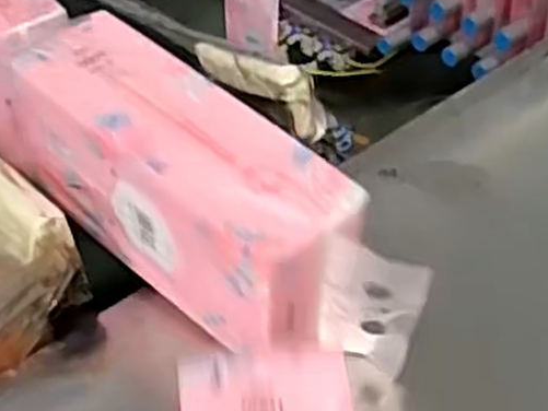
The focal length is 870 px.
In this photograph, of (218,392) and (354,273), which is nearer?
(218,392)

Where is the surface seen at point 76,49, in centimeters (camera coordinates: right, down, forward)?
(-13.8, -10.7, 63.5)

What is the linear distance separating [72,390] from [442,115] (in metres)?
0.40

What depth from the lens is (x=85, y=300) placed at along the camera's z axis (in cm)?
65.6

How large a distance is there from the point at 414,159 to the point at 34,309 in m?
0.33

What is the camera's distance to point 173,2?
8.050 feet

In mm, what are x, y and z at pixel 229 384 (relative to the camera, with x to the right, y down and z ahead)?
(-23, 92, 440)

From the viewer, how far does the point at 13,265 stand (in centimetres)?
62.7

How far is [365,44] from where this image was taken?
1.98m

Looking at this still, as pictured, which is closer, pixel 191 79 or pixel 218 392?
pixel 218 392

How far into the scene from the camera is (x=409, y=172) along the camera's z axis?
2.407ft

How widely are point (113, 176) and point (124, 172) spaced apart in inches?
0.87

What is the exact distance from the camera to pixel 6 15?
2.358ft

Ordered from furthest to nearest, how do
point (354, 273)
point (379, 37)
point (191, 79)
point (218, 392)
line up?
point (379, 37) → point (191, 79) → point (354, 273) → point (218, 392)

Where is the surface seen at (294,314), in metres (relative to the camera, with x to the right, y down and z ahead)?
(0.014, 0.071, 0.560)

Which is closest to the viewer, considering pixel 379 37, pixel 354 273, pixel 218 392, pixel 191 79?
pixel 218 392

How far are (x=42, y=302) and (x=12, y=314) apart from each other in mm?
22

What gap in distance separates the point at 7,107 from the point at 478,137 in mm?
393

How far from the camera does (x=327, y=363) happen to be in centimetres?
44.9

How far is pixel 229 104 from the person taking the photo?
595 millimetres

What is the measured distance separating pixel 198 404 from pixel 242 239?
0.12 metres

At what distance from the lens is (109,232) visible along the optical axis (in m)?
0.66
